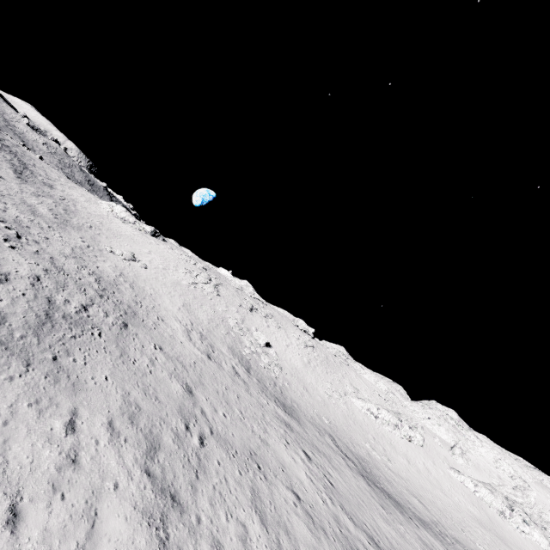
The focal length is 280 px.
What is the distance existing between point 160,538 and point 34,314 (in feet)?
37.4

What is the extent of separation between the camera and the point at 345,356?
205 feet

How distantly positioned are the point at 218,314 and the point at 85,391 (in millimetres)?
27085

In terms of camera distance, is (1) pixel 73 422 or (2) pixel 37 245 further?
(2) pixel 37 245

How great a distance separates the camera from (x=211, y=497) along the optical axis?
11.2 metres

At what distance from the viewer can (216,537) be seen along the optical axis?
32.3ft

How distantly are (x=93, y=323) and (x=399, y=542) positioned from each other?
23.4m

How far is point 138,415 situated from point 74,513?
4872mm

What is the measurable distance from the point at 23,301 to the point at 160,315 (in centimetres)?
1319

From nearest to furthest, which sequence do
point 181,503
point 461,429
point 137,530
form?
point 137,530, point 181,503, point 461,429

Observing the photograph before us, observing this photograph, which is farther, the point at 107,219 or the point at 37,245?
the point at 107,219

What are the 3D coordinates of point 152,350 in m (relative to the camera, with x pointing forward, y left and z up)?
(18.75, 8.35, -5.13)

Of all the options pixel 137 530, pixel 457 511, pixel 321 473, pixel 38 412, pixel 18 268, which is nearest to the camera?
pixel 137 530

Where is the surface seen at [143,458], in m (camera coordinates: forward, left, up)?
(10.67, 5.12, -7.12)

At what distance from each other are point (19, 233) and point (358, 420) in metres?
43.5

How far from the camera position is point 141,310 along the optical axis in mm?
24359

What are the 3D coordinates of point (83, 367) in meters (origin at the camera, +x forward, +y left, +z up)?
(12.73, 8.85, -4.28)

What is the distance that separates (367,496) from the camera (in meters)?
21.0

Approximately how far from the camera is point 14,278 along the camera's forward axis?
14938 mm

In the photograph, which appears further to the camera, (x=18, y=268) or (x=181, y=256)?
(x=181, y=256)

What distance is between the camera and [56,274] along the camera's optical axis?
18984mm

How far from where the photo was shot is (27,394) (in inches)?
383

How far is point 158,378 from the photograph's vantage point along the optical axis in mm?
16125
